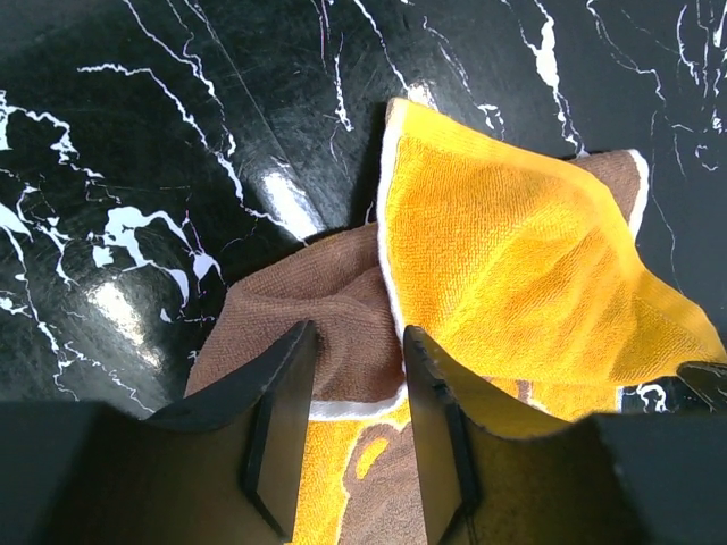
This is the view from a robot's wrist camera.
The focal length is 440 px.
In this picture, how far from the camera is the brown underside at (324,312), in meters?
0.156

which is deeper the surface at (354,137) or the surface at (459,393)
surface at (354,137)

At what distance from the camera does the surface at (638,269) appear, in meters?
0.232

